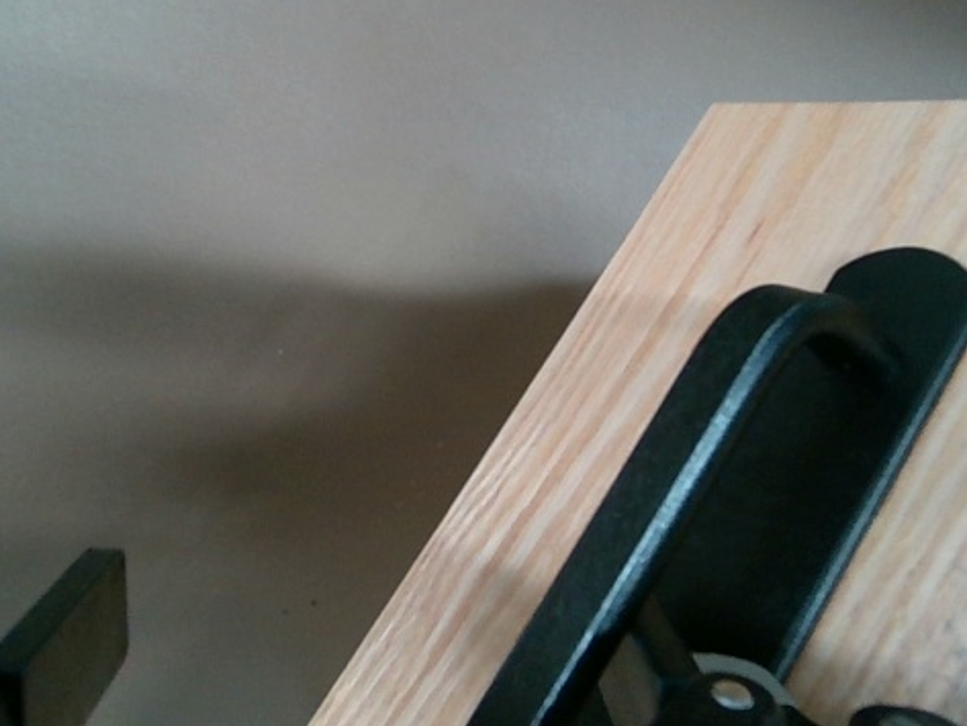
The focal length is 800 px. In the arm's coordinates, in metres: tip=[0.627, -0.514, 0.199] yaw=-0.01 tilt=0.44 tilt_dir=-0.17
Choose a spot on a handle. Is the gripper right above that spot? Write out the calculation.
Handle: at (714, 465)
Going straight down, the gripper lands at: (184, 298)
Offset right in the image ≈ 0.044 m
Offset up in the image ≈ 0.027 m (measured parallel to the ground, though from here the point appears below the landing spot)
Image right, in the arm's axes = (cos(yaw), sin(yaw)) = (cos(-0.01), sin(-0.01)) = (1.000, -0.010)
Image up, in the arm's axes = (-sin(yaw), cos(yaw)) = (0.010, 1.000)
Move = offset right × image right + offset up × image up = 0.044 × (1.000, -0.010) + 0.027 × (0.010, 1.000) = (0.044, 0.027) m
Target = tip + move = (0.627, -0.514) + (0.044, 0.027) = (0.671, -0.487) m
Distance to move = √(0.044² + 0.027²) = 0.052 m
Lined up (within 0.02 m)? 0.052 ≥ 0.02, so no
